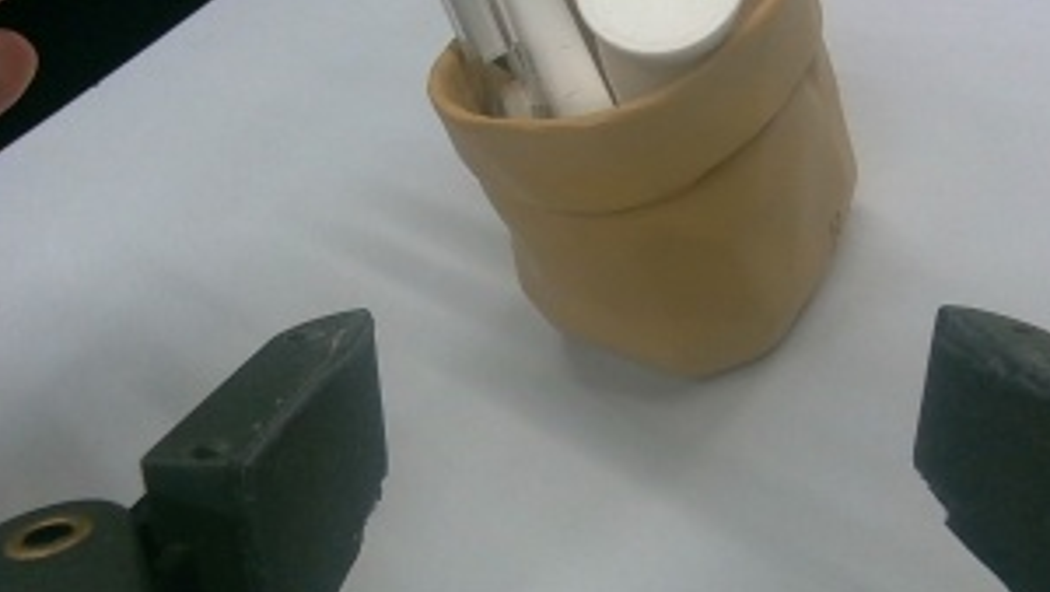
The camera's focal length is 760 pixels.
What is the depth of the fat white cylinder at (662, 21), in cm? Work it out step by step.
Physical size ≈ 2.2 cm
Edge pixels: (586, 21), (733, 21)
Size in pixels = 733 − 586 = 147 px
Depth = focal length × physical size ÷ size in pixels = 760 × 2.2 ÷ 147 = 11.4 cm
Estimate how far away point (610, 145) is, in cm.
12.4
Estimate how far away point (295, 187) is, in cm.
29.1
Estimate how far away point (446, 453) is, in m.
0.188
